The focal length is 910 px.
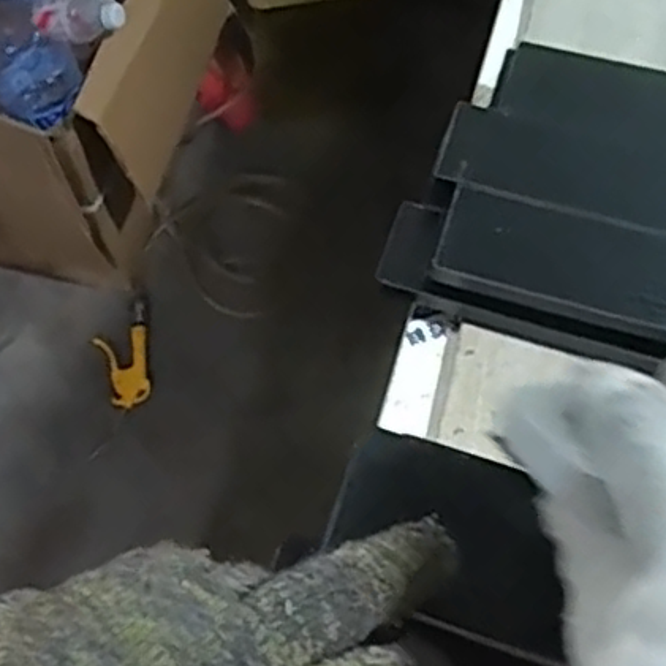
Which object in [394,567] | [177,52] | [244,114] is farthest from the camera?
[244,114]

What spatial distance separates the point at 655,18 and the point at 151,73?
0.785 m

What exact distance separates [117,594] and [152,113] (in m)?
1.093

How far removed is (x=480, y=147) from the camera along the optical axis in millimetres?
500

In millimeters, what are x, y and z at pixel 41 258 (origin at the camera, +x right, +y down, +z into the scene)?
(-495, -126, 1518)

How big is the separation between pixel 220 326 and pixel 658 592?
1.342 m

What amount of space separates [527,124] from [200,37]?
940 millimetres

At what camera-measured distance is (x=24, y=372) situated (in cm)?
147.6

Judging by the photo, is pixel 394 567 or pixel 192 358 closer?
pixel 394 567

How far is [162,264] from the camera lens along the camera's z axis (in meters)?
1.570

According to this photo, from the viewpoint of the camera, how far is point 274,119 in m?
1.585

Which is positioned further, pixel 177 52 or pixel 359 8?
pixel 359 8

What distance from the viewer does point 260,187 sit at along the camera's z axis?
5.221 feet

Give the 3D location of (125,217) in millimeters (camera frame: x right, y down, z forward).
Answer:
(-332, -185, 1435)

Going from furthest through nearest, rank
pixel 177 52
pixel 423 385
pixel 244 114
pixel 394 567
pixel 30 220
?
1. pixel 244 114
2. pixel 30 220
3. pixel 177 52
4. pixel 423 385
5. pixel 394 567

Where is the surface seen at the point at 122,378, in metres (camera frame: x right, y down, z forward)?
(-0.338, 0.074, 1.450)

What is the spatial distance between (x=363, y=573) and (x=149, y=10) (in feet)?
3.596

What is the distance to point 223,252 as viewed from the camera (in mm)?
1566

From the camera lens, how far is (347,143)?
1.553 metres

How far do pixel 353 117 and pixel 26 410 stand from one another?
2.409ft

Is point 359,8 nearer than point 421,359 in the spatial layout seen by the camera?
No

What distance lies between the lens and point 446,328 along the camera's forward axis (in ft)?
1.665

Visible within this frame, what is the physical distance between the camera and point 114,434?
56.15 inches
